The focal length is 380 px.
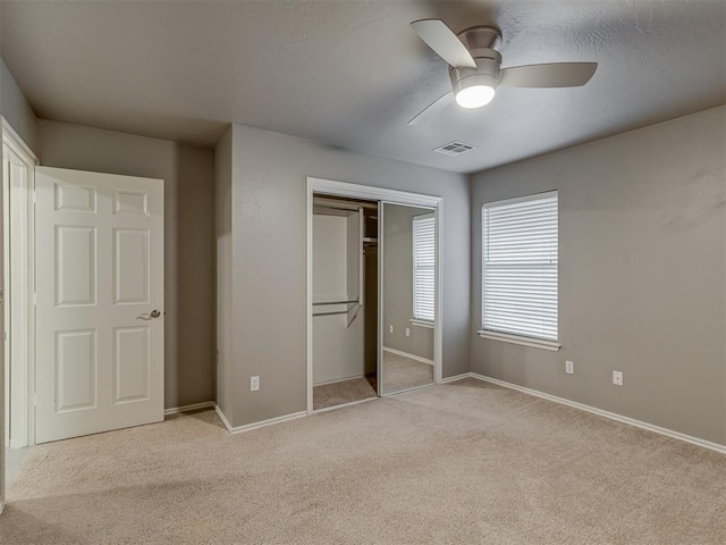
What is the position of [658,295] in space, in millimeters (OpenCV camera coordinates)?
(2405, 189, 3100)

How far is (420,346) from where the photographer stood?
172 inches

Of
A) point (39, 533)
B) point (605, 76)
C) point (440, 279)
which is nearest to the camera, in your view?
point (39, 533)

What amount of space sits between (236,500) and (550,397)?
10.2 feet

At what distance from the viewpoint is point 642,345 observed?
10.5ft

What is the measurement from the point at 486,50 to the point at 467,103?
10.3 inches

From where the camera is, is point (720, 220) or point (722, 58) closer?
point (722, 58)

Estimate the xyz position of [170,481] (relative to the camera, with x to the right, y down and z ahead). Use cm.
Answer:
(-119, 130, 237)

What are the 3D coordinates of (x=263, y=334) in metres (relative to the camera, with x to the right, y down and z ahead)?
(-0.85, 0.53, 3.26)

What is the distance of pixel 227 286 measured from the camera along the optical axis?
327 centimetres

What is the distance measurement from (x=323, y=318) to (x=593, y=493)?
285cm

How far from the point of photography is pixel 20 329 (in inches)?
112

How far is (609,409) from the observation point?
134 inches

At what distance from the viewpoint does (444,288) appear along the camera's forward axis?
444cm

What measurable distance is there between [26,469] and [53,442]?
0.45 meters

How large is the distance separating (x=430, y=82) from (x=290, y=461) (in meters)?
2.67

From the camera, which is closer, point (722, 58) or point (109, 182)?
point (722, 58)

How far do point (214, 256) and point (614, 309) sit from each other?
373cm

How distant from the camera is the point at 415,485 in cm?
233

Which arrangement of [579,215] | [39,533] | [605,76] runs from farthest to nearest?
[579,215], [605,76], [39,533]

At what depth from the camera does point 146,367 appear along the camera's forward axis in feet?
10.8

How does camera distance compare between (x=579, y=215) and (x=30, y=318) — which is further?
(x=579, y=215)

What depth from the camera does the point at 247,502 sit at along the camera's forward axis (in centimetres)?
216
